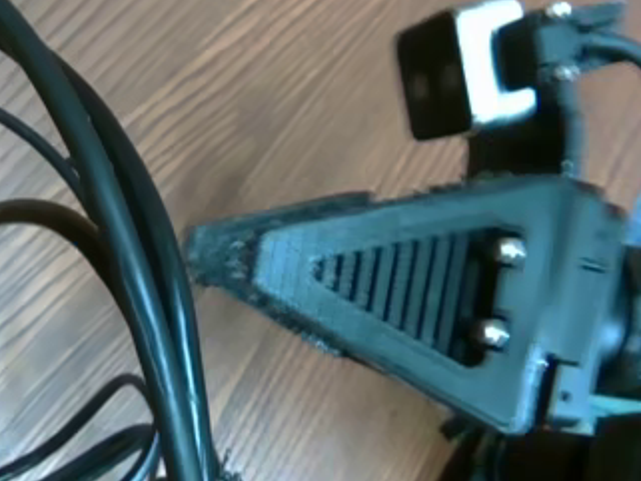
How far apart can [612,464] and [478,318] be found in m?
0.322

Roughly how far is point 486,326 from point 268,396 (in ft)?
0.928

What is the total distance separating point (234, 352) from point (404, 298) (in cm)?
26.5

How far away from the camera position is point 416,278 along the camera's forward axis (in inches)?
6.63

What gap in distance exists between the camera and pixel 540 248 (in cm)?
17.3

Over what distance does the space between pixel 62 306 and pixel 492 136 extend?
0.237 m

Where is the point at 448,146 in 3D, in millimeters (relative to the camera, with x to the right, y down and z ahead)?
(103, -77, 573)

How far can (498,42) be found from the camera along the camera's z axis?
224mm

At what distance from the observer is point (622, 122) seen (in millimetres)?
761

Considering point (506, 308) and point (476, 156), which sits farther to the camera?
point (476, 156)

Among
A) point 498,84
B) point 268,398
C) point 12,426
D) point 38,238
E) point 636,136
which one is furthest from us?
point 636,136

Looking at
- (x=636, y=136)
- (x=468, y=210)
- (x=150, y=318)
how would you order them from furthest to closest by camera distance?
(x=636, y=136)
(x=468, y=210)
(x=150, y=318)

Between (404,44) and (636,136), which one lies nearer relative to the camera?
(404,44)

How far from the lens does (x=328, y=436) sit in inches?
18.10

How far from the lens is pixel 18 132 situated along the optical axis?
1.098 feet

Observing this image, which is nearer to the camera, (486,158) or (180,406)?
(180,406)

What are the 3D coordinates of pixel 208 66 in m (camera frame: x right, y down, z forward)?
(-0.074, -0.113, 0.425)

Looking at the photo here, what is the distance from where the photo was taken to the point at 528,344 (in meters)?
0.172

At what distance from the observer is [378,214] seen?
16.4 cm

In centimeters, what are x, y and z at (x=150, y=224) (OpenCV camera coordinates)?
(-2.2, -0.2, 8.3)

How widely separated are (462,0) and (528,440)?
0.370 m

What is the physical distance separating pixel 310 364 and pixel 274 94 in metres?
0.189

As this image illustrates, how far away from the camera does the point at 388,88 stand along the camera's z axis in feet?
1.749
